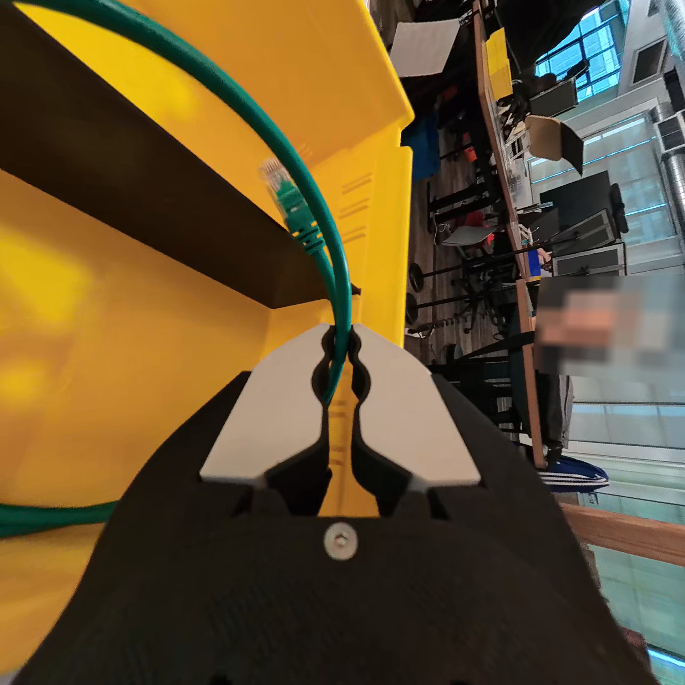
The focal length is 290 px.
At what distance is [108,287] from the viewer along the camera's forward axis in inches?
5.35

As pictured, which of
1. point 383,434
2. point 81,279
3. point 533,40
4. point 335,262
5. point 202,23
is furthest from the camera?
point 533,40

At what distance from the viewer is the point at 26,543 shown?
10.9 centimetres

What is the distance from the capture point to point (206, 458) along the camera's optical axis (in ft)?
0.224

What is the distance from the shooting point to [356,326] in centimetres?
12.3

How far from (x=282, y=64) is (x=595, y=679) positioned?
0.275m

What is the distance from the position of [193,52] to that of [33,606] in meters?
0.193

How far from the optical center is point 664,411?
4529mm

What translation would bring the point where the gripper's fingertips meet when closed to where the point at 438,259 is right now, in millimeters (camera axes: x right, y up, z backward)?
(971, 827, -2756)

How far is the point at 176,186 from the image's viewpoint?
0.113 meters

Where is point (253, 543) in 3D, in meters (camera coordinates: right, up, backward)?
(-0.015, -0.035, -0.050)

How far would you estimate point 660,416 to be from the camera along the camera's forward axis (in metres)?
4.534

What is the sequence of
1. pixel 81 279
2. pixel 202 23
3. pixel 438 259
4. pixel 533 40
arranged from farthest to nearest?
pixel 438 259, pixel 533 40, pixel 202 23, pixel 81 279

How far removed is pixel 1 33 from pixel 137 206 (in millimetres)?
55

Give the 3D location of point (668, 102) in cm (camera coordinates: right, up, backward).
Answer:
(547.6, 403.7, -482.8)

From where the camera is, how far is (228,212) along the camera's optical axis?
122mm

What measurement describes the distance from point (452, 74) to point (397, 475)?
8.203ft

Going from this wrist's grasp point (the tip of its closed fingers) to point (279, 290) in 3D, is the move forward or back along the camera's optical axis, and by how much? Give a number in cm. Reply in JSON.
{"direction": "forward", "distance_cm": 3.7}

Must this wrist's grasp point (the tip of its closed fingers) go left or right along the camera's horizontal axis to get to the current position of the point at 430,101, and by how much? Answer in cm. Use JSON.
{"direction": "right", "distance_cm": 58.9}

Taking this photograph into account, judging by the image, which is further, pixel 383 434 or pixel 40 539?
pixel 40 539

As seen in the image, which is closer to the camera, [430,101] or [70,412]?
[70,412]

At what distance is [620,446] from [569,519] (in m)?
4.233

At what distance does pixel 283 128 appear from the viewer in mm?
218

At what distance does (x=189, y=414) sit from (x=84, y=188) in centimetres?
11.2

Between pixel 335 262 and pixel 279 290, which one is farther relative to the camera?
pixel 279 290

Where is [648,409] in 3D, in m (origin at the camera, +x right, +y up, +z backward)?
(4.945, -1.083, -4.651)

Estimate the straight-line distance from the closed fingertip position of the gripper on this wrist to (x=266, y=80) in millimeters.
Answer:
182
